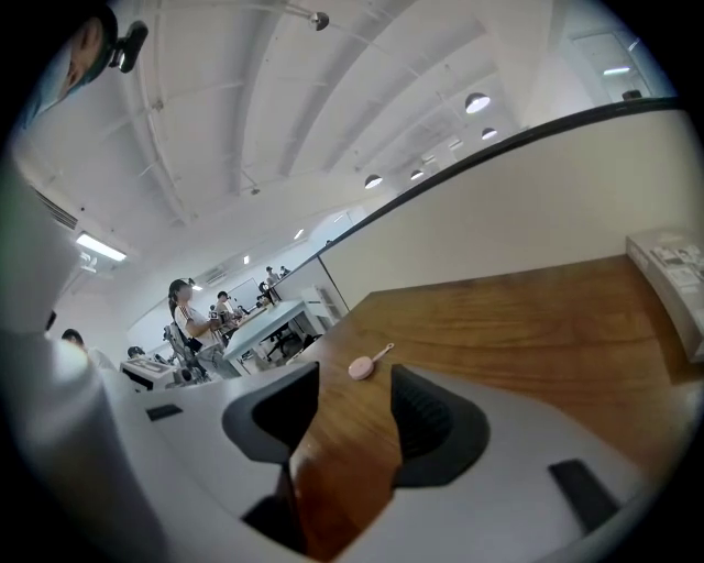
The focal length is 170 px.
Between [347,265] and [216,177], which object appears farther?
[216,177]

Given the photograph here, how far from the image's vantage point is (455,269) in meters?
0.407

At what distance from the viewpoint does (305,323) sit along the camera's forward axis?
200.9 centimetres

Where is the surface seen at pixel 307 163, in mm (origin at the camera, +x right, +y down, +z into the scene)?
(-1210, -3046, 3653)

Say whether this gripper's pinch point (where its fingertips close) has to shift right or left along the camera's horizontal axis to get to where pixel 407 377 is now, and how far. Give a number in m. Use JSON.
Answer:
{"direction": "right", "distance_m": 0.035}

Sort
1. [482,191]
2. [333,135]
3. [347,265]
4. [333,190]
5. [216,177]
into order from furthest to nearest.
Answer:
[333,190] > [333,135] > [216,177] > [347,265] > [482,191]

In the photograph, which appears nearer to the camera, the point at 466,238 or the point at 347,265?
the point at 466,238

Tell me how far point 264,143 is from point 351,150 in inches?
89.38

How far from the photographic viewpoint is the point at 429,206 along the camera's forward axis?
0.375 metres

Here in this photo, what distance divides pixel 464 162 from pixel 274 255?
4825 mm

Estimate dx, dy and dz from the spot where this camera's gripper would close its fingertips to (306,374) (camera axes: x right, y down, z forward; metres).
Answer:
(-0.019, -0.002, -0.026)

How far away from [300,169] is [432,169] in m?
4.136

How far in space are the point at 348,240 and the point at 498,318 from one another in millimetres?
561

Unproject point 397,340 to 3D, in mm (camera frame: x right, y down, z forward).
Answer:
(93, 128, 338)

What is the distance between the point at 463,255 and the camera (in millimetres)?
373

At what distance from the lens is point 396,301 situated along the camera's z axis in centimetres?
50.7

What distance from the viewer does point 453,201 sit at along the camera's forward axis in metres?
0.329

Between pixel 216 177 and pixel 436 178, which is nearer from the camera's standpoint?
pixel 436 178

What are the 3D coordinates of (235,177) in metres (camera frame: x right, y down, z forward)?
(-2.478, -2.168, 2.681)

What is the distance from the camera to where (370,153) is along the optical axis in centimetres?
410.9

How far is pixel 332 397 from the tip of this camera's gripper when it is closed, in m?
0.238

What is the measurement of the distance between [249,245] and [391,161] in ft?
16.184

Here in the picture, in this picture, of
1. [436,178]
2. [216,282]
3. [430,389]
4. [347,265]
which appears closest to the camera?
[430,389]

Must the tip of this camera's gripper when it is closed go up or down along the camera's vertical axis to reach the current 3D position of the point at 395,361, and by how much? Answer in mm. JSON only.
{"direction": "down", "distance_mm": 97}

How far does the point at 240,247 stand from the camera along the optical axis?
3.519 metres

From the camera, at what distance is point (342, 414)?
227mm

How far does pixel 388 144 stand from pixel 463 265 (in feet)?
17.358
